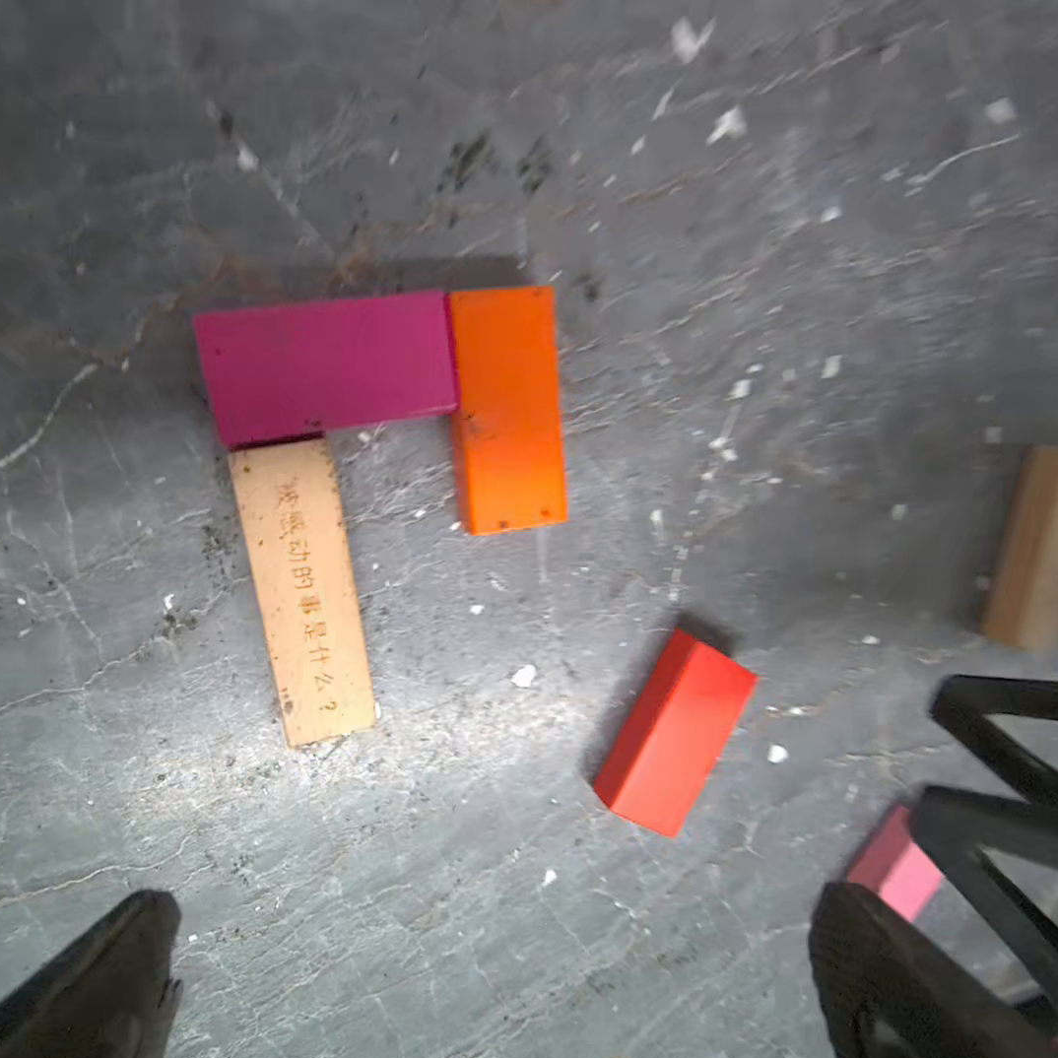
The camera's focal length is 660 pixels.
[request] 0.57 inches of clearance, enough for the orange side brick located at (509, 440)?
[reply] No
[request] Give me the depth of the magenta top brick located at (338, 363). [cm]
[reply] 16.2 centimetres
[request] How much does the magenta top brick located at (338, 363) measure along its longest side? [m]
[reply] 0.059 metres
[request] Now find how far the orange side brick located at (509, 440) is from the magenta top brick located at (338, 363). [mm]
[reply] 48 millimetres
